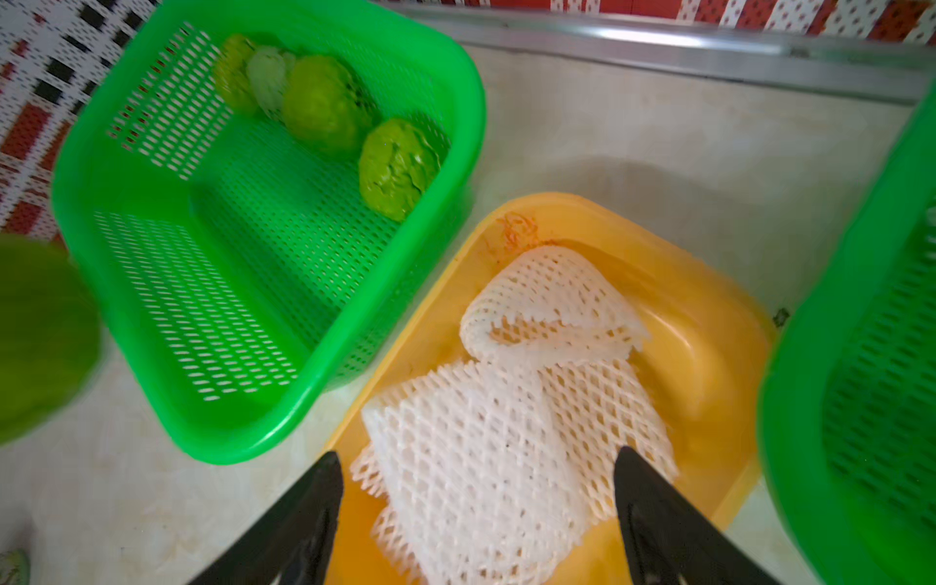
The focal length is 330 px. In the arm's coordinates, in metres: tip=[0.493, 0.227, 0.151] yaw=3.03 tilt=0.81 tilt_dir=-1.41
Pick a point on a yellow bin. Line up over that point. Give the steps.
Yellow bin: pixel (700, 362)
Spot straight below the gripper: (515, 442)
Offset right in the image ≈ 0.100 m
Offset up in the image ≈ 0.038 m
Image right, in the arm's axes = (cos(yaw), sin(yaw)) = (cos(3.03), sin(3.03)) = (-0.994, 0.111)
Image up, in the arm's axes = (-sin(yaw), cos(yaw)) = (-0.111, -0.994)
Move = offset right × image right + offset up × image up = 0.100 × (-0.994, 0.111) + 0.038 × (-0.111, -0.994) = (-0.104, -0.027) m
New position = tip + move = (0.493, 0.227) + (-0.104, -0.027) = (0.389, 0.200) m
Distance to move = √((-0.104)² + (-0.027)²) = 0.107 m
Already lined up (within 0.02 m)? 0.107 ≥ 0.02, so no
